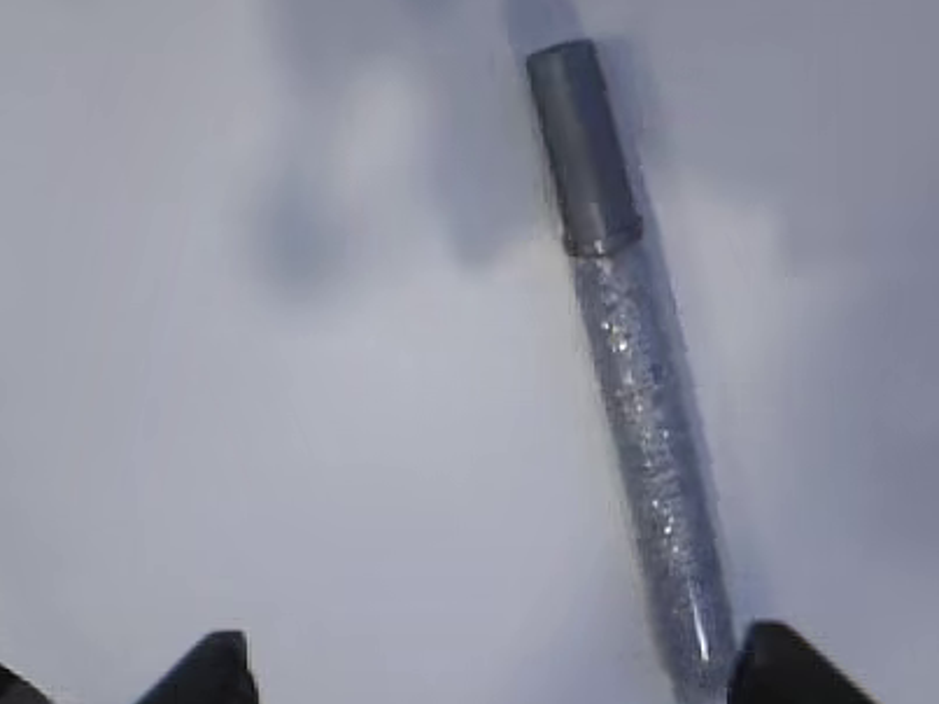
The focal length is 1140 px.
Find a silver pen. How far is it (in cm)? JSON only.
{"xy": [634, 350], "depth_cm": 19.6}
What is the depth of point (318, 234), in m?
0.20
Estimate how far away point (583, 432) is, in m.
0.21
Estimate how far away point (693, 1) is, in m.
0.18
